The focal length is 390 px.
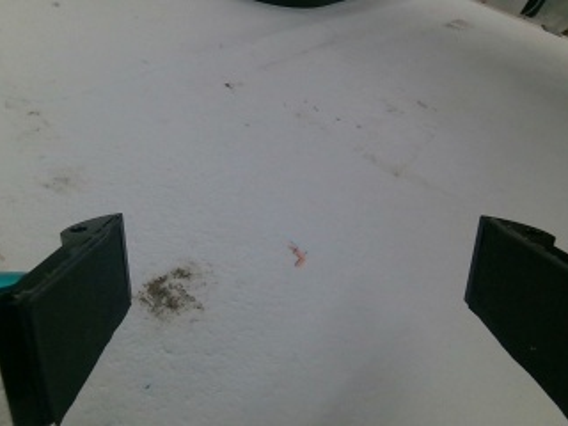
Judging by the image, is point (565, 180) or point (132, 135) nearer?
point (132, 135)

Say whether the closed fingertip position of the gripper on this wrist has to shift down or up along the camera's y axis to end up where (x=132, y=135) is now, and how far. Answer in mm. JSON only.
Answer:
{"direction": "up", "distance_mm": 48}

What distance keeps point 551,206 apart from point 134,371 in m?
0.248

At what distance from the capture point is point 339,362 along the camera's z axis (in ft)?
0.452

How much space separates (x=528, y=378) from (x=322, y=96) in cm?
19.8

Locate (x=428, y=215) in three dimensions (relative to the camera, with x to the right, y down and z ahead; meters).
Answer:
(0.076, 0.001, 0.208)

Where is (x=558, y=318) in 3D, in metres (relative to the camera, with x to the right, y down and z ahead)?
(0.051, 0.020, 0.075)

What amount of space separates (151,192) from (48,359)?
0.120 m

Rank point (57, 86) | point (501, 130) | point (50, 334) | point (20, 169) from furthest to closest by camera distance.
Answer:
point (501, 130) > point (57, 86) > point (20, 169) > point (50, 334)

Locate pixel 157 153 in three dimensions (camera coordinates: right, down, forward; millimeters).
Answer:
(-64, -30, 190)

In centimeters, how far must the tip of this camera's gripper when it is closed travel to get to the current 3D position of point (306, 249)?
5.8

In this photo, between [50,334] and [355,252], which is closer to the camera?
[50,334]

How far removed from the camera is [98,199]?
0.161 m

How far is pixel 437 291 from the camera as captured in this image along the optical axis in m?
0.172

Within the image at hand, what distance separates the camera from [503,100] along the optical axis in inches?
13.46

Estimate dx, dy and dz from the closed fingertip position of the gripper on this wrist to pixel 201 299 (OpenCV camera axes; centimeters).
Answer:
(-3.3, 2.4, 2.7)

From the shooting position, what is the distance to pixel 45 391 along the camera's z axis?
0.192 feet

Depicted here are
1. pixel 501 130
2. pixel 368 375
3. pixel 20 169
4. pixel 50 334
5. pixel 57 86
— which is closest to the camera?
pixel 50 334

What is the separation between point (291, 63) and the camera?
11.69 inches

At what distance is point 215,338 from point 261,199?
0.073 meters

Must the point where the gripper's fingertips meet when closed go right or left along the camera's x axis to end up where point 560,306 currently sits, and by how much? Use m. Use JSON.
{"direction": "right", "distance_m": 0.049}

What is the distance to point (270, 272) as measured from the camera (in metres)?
0.157

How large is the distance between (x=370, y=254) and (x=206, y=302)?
0.078 metres

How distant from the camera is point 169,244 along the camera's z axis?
0.507 ft

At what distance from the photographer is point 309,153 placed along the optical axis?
0.221 meters

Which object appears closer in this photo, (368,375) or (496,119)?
(368,375)
